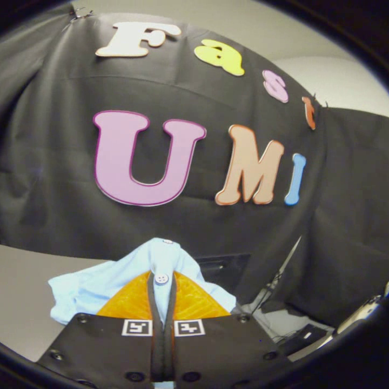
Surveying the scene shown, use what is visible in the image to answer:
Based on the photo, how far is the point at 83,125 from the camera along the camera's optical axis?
39.5 centimetres

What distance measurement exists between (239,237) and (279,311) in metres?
1.332

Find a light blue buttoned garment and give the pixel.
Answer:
(121, 278)

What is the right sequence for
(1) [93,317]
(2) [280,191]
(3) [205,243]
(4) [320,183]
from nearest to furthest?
(1) [93,317] < (3) [205,243] < (2) [280,191] < (4) [320,183]

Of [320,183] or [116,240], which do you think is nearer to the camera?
[116,240]

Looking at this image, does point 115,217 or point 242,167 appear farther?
point 242,167

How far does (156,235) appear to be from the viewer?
564 millimetres

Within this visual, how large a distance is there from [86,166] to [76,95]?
264mm

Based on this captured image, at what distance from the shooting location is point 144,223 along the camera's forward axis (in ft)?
1.756

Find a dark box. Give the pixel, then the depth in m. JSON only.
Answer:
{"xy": [225, 267], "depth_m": 0.447}

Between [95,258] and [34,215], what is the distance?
0.268m

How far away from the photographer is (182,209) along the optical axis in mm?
571

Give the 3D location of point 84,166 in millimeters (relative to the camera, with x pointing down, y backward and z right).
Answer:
(-95, -426, -309)

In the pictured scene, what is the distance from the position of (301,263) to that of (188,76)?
4.768ft

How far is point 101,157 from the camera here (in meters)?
0.436

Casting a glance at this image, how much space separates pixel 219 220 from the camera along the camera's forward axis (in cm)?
64.5

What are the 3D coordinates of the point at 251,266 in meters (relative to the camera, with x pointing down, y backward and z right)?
(0.431, -0.833, 0.315)

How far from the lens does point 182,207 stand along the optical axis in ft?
1.866

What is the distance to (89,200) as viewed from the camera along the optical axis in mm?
454
